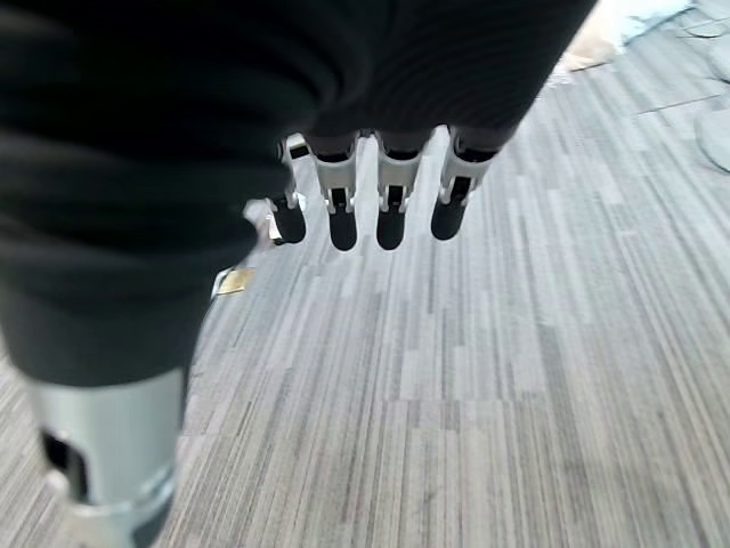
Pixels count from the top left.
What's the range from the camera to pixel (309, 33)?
60 millimetres.
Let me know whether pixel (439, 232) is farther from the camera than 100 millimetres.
Yes.
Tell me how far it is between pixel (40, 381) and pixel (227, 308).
810 millimetres.
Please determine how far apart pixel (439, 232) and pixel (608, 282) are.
502 millimetres.
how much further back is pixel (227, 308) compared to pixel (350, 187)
698 millimetres.
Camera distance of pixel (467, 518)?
417 millimetres.
